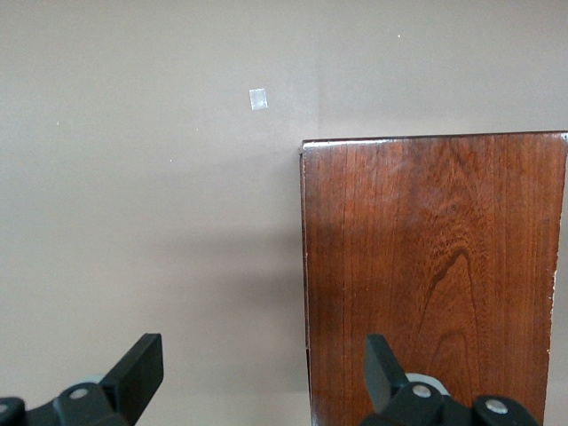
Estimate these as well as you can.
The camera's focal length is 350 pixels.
The picture puts the point at (480,366) at a depth of 37.0 centimeters.
The Euclidean distance from the box at (435,276) to the point at (232,321) measures 35.6 centimeters.
As the crow flies, the point at (480,366) to the point at (31,297) is 67.6 centimeters.
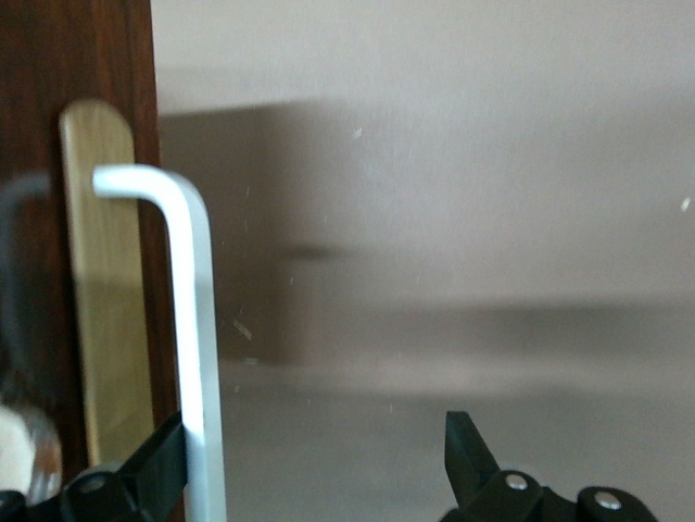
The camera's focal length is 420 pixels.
The picture puts the point at (175,124) at a depth of 28.5 centimeters.
The Euclidean distance from the white handle at (196,348) to the point at (576,465) measures 24.5 centimeters.
As the crow flies, the point at (75,106) to the point at (333,100) is 15.7 centimeters.
